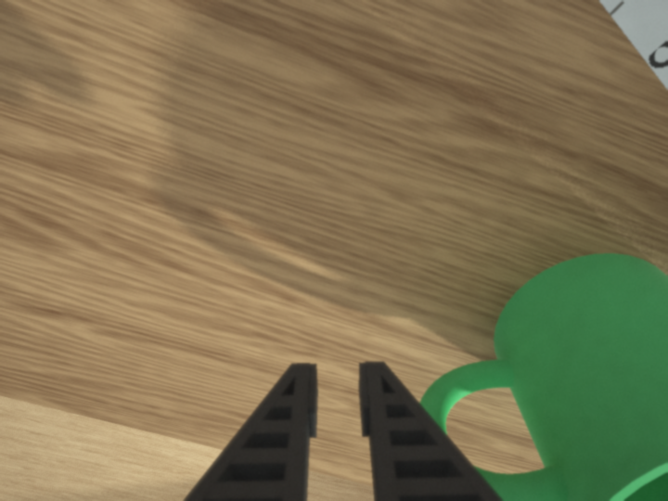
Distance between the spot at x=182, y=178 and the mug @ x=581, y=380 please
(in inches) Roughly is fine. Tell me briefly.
Around 5 inches, point to point.

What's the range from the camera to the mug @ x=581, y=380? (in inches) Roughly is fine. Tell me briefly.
Approximately 5 inches.

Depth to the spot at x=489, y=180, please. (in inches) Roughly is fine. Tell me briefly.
The depth is 6 inches.

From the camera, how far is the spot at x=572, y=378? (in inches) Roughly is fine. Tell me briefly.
Close to 5 inches.

